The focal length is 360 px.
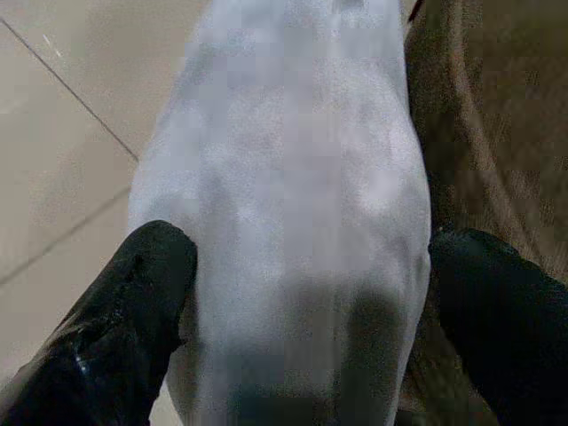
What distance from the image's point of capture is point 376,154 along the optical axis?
104mm

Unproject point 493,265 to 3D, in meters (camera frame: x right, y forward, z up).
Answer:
(0.046, 0.079, -0.013)

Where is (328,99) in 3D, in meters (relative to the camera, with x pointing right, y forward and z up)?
(0.013, 0.108, 0.032)

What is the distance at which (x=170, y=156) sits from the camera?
4.75 inches

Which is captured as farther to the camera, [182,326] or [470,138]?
[470,138]

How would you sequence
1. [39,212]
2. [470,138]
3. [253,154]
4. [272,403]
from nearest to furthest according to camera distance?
[272,403]
[253,154]
[470,138]
[39,212]

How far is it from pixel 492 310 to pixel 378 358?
0.03m

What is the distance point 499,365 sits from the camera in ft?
0.24

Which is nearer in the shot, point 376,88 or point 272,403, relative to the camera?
point 272,403

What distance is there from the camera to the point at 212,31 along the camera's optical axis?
0.432 feet

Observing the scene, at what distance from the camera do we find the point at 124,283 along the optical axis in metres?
0.07

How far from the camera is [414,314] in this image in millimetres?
97

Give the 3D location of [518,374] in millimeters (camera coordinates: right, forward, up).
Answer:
(43, 67, -31)

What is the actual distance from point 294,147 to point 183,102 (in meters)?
0.05

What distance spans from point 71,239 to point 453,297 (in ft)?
1.69

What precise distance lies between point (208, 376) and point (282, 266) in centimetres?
3.3

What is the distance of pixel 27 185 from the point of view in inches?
20.15

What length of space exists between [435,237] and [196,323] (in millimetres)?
73

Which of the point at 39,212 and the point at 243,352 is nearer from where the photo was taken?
the point at 243,352

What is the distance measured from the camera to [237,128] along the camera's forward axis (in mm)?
111

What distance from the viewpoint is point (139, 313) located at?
2.70 inches

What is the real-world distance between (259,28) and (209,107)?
32 mm

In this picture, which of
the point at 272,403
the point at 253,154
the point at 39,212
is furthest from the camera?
the point at 39,212
